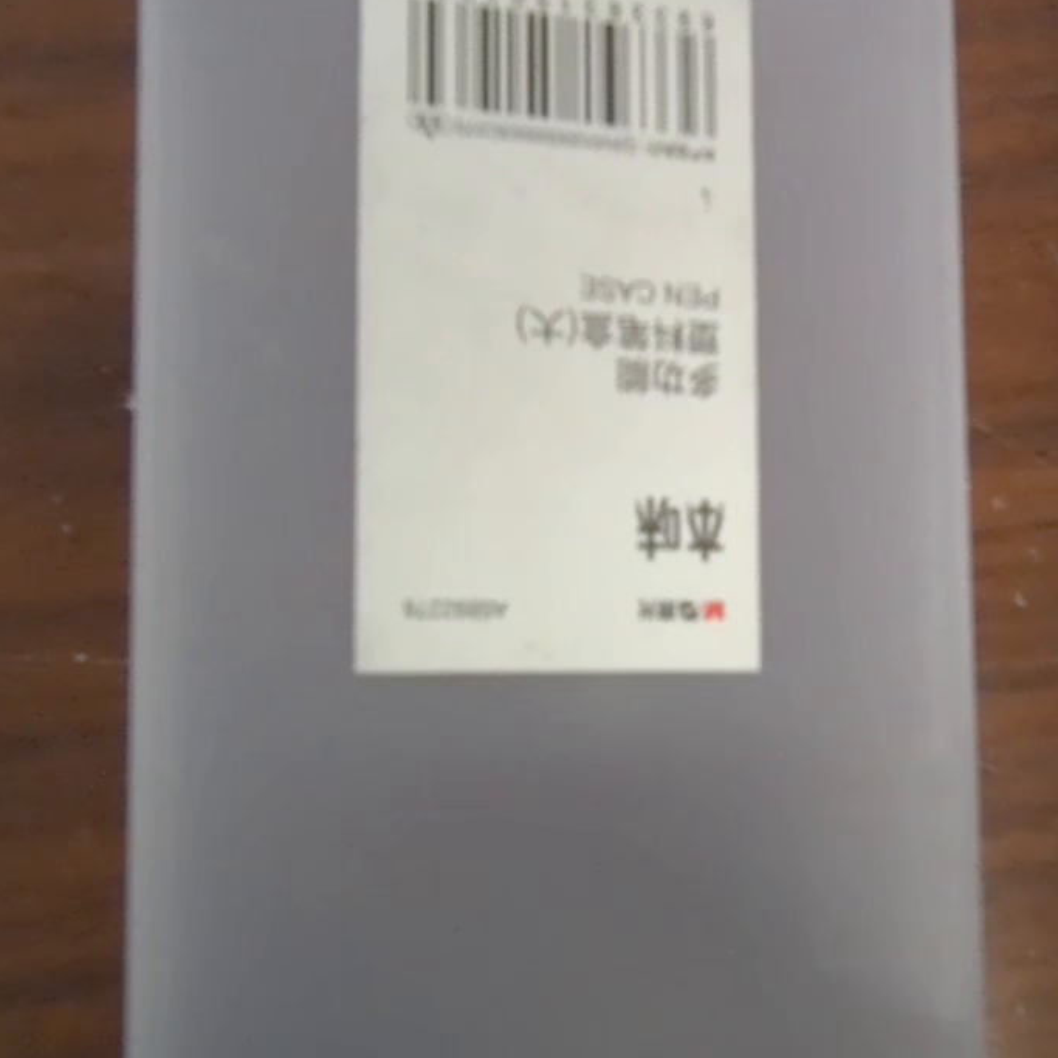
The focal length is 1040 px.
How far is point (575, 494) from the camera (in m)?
0.082
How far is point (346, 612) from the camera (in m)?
0.077
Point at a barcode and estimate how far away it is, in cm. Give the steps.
Location: (550, 58)
Edge pixels: (408, 41), (717, 78)
Size in the image = √((717 − 408)² + (78 − 41)²) = 311 px
Actual size ≈ 2.6 cm
Distance from the camera = focal length × actual size / size in the image = 1040 × 2.6 / 311 = 8.7 cm
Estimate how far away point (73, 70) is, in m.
0.103
